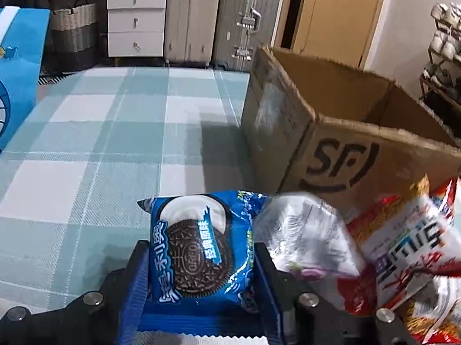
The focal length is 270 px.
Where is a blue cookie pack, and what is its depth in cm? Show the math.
Pixel: (200, 239)
Edge pixels: (150, 263), (252, 263)
Size in pixels = 252 − 150 = 102 px
Actual size ≈ 4.2 cm
Depth = focal length × actual size ÷ size in pixels = 270 × 4.2 ÷ 102 = 11.1 cm
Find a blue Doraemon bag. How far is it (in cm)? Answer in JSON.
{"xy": [6, 50], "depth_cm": 27.8}
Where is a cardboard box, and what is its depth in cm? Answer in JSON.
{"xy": [330, 130], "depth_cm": 14.5}
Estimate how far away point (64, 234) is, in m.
0.186
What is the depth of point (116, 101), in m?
0.342
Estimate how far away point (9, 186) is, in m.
0.211
